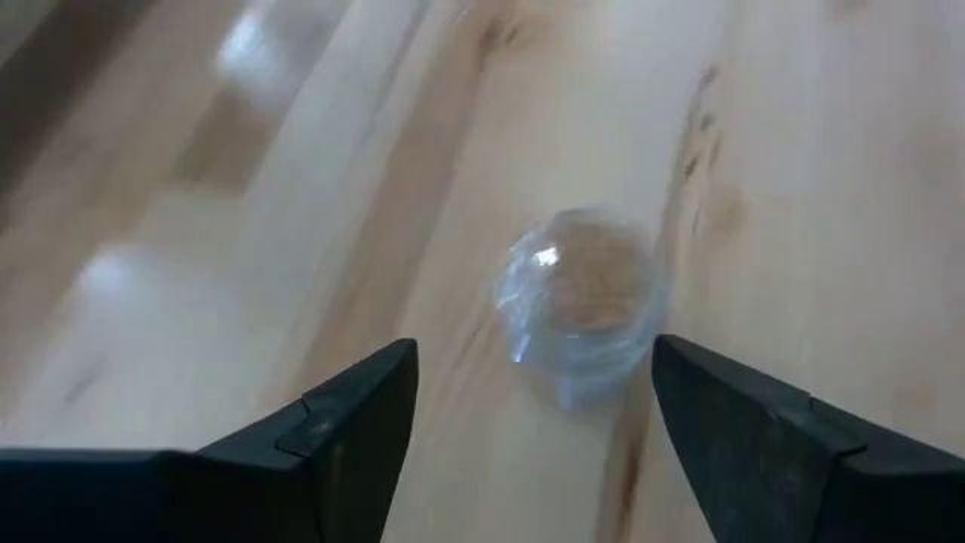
hand lateral shift for the small cork jar: Right by 2.1 centimeters.
the small cork jar offset from the fingertips along pointing direction: 5.2 centimeters.
